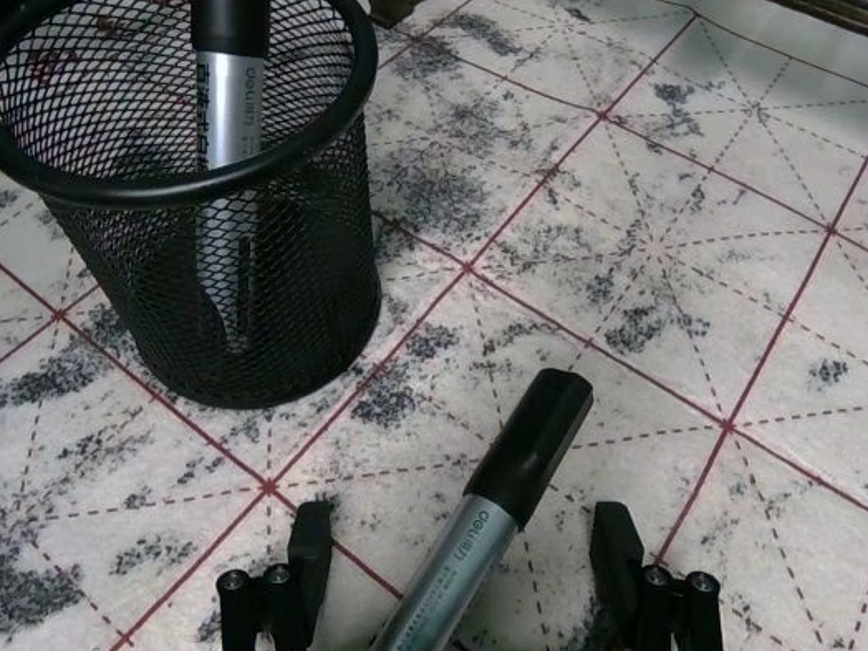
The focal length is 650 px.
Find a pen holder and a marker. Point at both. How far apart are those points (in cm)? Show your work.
Pen holder: at (289, 300), depth ≈ 17.1 cm
Marker: at (477, 540), depth ≈ 16.9 cm
Difference in the image plane ≈ 8.0 cm
Depth difference = 17.1 − 16.9 = 0.2 cm
Straight-line distance = √(difference in the image plane² + depth difference²) = √(8.0² + 0.2²) = 8.0 cm
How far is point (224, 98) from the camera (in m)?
0.155
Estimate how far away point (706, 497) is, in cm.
19.0
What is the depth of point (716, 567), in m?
0.179
